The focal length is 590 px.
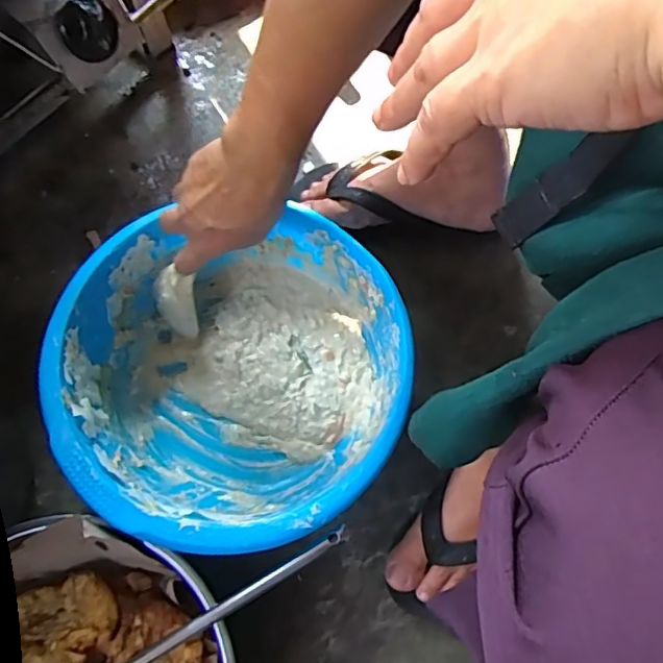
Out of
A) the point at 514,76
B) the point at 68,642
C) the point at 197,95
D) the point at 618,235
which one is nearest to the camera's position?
the point at 514,76

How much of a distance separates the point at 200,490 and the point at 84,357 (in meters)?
0.154

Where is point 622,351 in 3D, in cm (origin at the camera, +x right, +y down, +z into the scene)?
(10.3, 0.7, 21.1)

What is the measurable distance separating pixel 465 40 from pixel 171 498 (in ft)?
1.385

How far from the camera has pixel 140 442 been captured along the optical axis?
54.4 centimetres

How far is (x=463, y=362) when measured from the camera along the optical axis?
59.6 cm

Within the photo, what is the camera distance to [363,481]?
442 millimetres

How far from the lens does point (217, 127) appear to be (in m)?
0.683

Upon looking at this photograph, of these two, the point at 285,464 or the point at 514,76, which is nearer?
the point at 514,76

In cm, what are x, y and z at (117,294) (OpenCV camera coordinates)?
(-19.3, -3.3, 53.5)

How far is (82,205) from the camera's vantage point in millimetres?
641

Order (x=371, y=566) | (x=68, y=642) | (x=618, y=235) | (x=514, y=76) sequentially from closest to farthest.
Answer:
(x=514, y=76) < (x=618, y=235) < (x=68, y=642) < (x=371, y=566)

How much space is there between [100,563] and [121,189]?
382mm

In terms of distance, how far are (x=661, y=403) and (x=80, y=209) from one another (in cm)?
61.3

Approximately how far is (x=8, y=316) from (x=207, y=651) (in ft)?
1.216

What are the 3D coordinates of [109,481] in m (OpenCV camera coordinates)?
(-0.164, 0.111, 0.441)

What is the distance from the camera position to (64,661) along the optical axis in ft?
1.476

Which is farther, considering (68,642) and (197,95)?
(197,95)

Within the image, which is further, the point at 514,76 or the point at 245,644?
the point at 245,644

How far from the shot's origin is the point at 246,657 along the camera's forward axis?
1.605 ft

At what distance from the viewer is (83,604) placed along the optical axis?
0.473 metres

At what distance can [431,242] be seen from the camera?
2.019ft

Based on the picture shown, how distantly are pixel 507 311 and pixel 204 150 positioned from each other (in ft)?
1.112
